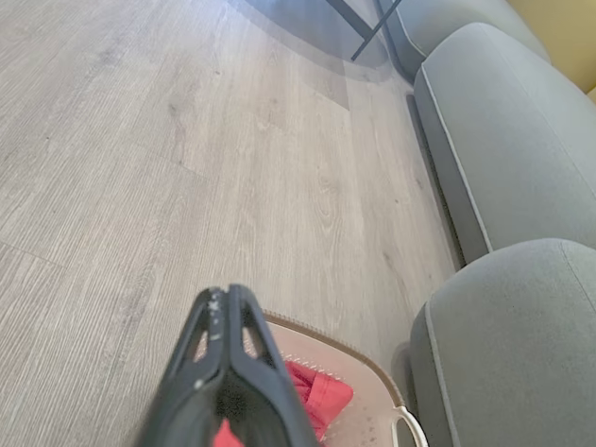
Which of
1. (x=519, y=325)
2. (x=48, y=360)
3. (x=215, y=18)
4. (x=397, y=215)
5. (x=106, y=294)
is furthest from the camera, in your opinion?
(x=215, y=18)

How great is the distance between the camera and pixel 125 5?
108.3cm

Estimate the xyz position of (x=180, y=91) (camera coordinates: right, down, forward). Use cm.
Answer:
(-25.7, -29.0, 98.8)

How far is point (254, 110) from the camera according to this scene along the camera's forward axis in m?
1.115

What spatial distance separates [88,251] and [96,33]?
0.571 meters

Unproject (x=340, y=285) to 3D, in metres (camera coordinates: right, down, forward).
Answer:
(0.077, 0.118, 0.884)

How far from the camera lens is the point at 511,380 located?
2.019 feet

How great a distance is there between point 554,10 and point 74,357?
254.5 centimetres

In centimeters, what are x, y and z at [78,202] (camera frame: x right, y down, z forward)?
(-33.0, -3.3, 65.5)

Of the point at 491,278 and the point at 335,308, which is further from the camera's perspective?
the point at 335,308

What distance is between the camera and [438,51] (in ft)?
5.714

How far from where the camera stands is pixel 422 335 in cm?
77.7

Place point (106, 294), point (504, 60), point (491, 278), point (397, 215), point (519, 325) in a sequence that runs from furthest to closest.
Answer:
1. point (504, 60)
2. point (397, 215)
3. point (491, 278)
4. point (519, 325)
5. point (106, 294)

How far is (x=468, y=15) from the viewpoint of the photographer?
5.955ft

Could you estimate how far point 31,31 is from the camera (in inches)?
32.56

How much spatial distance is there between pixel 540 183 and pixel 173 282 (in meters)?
0.837

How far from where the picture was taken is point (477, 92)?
56.39 inches

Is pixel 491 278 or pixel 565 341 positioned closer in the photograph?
pixel 565 341

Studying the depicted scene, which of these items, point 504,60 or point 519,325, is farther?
point 504,60

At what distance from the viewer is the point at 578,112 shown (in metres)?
1.333

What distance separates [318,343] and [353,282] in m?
0.358

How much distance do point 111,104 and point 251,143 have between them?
1.017ft

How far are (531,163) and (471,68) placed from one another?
0.528 m
